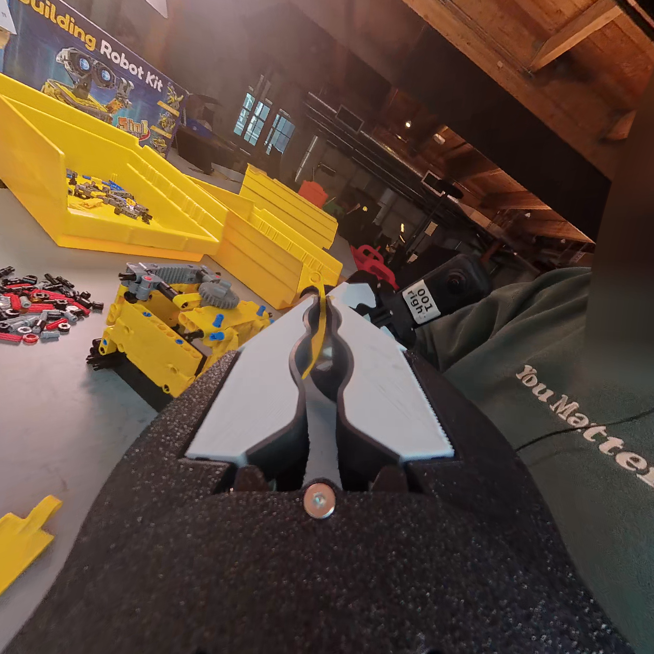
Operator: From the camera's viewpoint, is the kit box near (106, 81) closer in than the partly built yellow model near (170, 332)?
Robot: no
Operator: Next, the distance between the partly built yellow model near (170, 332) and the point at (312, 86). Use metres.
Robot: 5.563 m
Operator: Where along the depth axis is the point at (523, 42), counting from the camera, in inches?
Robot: 116.2 in
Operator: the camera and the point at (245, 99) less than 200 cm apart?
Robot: no
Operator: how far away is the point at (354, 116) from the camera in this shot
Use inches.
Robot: 183.9 in
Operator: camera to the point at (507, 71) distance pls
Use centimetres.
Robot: 304.2 cm
